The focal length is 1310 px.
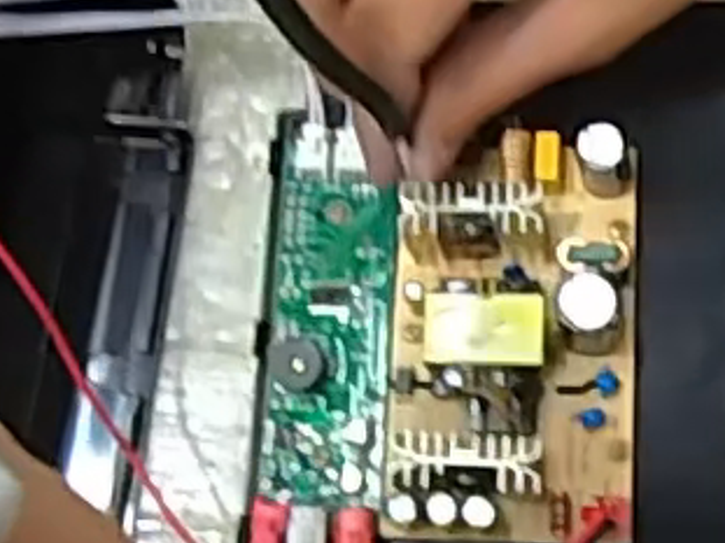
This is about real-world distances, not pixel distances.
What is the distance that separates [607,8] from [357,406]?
114 mm

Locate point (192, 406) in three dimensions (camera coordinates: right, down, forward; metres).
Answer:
(-0.045, 0.036, 0.353)

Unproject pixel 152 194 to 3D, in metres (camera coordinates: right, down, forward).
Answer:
(-0.057, -0.021, 0.364)

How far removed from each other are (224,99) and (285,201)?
0.149 feet

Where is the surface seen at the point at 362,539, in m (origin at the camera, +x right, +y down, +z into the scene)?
(0.000, 0.064, 0.315)

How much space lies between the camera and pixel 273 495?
12.68 inches

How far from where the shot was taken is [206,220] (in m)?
0.36

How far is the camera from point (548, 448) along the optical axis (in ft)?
1.03

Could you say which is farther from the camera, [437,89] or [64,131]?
[64,131]

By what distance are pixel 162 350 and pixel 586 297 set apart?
0.12 m

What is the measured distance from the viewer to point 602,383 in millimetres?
317

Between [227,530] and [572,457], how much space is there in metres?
0.09

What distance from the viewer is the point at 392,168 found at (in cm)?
31.4

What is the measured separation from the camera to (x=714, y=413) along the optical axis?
32.5 cm

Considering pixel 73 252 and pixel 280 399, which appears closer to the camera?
pixel 280 399

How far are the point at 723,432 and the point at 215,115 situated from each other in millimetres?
164

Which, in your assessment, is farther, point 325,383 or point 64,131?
point 64,131

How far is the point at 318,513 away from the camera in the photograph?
0.32 metres

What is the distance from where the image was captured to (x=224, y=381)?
354 mm

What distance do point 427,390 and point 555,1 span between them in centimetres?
10.0

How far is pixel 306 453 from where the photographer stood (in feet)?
1.06
